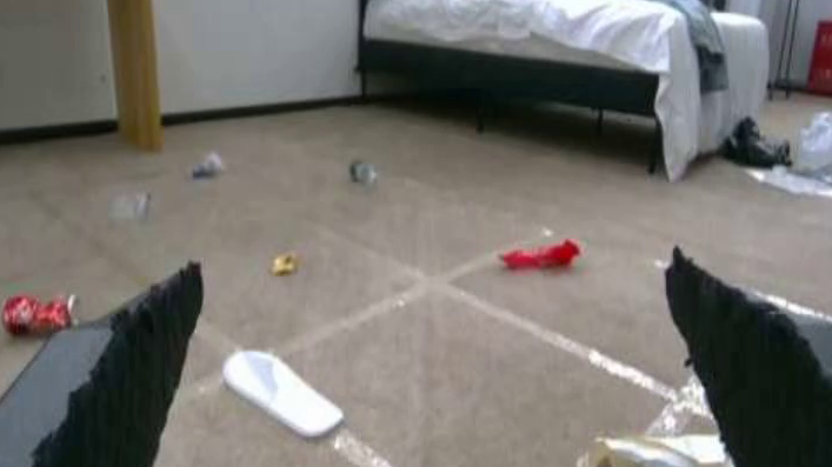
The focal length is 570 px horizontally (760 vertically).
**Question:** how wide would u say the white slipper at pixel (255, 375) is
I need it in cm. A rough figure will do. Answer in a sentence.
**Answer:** The white slipper at pixel (255, 375) measures 8 centimetres across.

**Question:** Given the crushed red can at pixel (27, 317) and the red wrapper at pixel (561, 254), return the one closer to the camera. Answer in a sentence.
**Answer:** In the comparison between the crushed red can at pixel (27, 317) and the red wrapper at pixel (561, 254), the closer to the camera is the crushed red can.

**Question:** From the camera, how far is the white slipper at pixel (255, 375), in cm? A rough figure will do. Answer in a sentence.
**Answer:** Relative to the camera, the white slipper at pixel (255, 375) sits at a depth of 105 centimetres.

